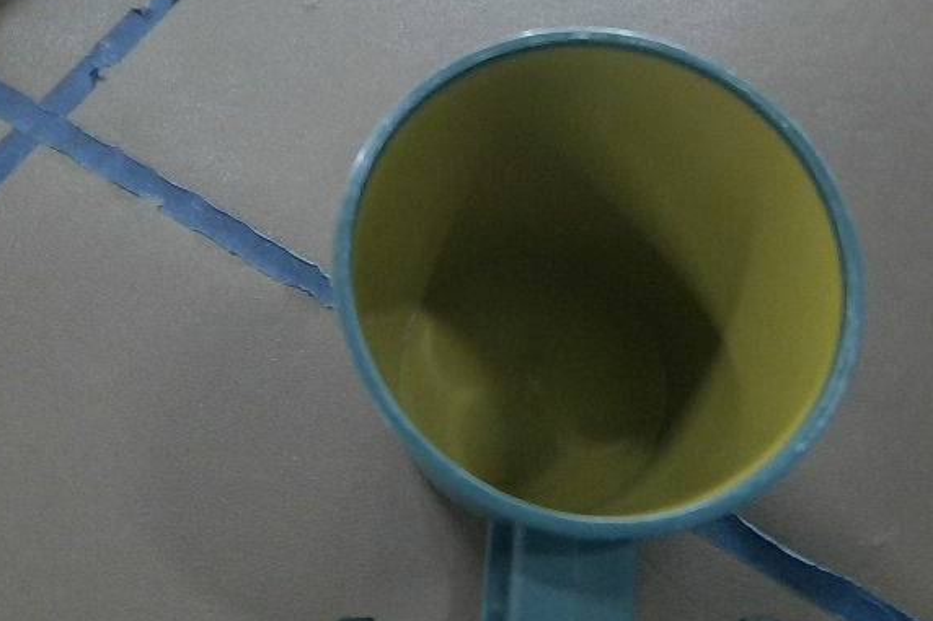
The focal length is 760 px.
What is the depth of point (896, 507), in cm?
20.0
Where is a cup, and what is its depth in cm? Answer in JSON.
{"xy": [597, 263], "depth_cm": 19.9}
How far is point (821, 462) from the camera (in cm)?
20.3
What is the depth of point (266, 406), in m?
0.20
